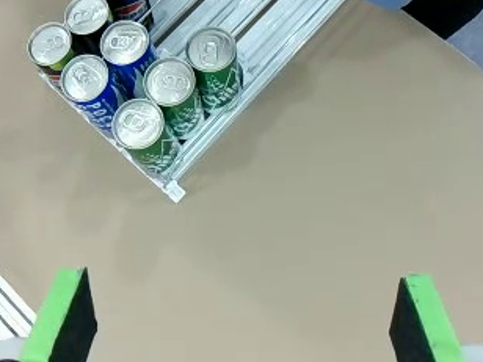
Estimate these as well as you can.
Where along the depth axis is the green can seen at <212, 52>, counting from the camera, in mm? 559 mm
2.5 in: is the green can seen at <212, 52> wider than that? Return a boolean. False
